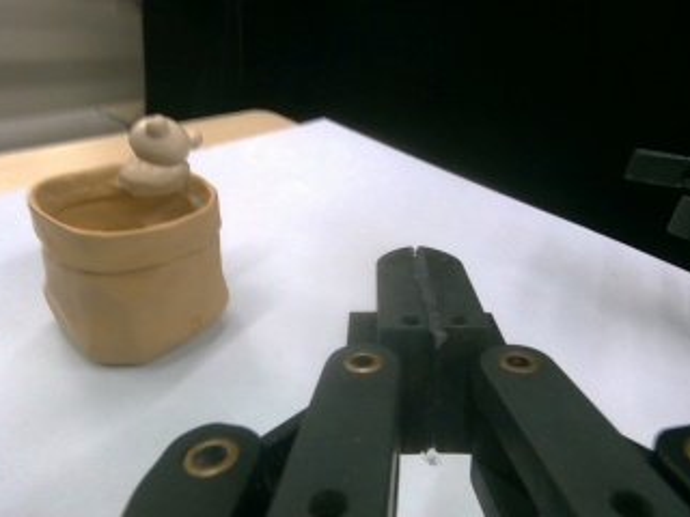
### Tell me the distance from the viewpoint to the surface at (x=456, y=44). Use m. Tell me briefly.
Estimated at 0.95 m.

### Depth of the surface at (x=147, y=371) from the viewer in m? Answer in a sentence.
Its depth is about 0.23 m.

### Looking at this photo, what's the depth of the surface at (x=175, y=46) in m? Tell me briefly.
Roughly 1.24 m from the viewpoint.

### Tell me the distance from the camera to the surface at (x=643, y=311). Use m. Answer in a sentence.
It's 0.38 m away.

